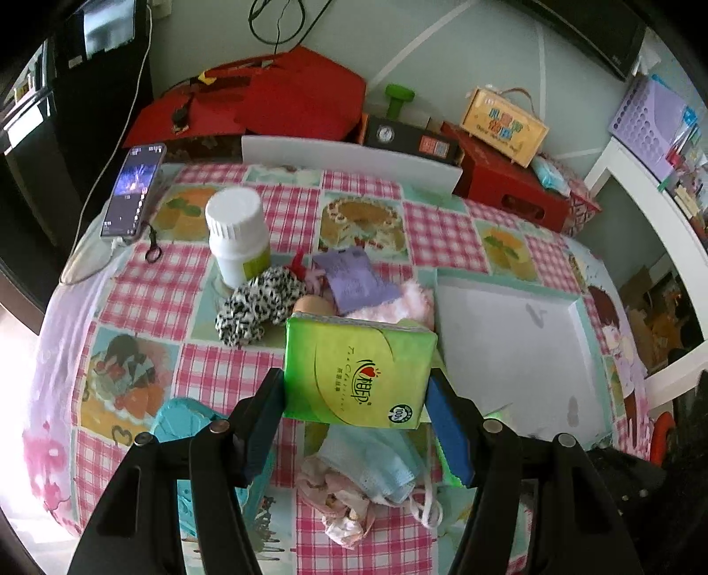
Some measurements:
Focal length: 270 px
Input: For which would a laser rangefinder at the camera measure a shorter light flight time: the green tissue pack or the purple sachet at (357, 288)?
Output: The green tissue pack
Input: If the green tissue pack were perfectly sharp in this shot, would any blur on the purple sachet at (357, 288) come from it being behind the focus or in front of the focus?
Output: Behind the focus
